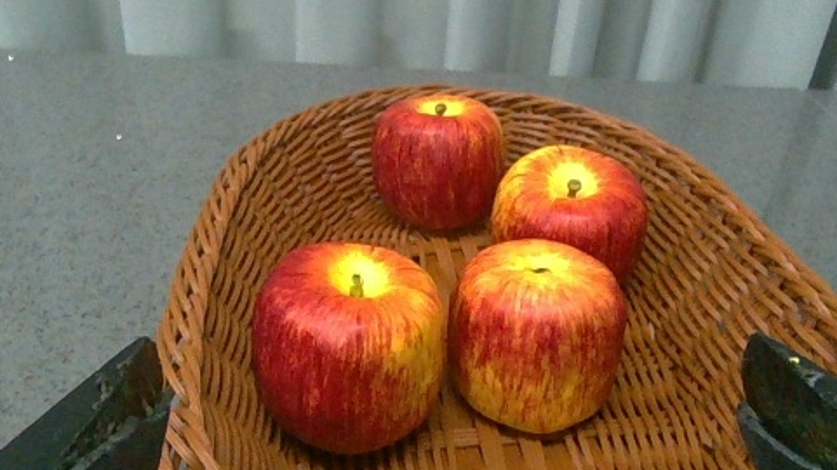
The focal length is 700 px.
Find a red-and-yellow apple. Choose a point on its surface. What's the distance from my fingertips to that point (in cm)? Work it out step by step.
Where the fingertips would meet: pixel (438, 346), depth ≈ 10.2 cm
Red-and-yellow apple: pixel (437, 154), depth ≈ 34.1 cm
Ahead = object depth - fingertip depth = 34.1 - 10.2 = 23.9 cm
Right of the fingertips ≈ 2.1 cm
Down from the fingertips ≈ -4.4 cm
Distance = sqrt(ahead^2 + right^2 + down^2) = sqrt(23.9^2 + 2.1^2 + (-4.4)^2) = 24.4 cm
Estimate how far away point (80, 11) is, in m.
0.687
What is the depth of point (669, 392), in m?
0.284
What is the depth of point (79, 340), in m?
0.318
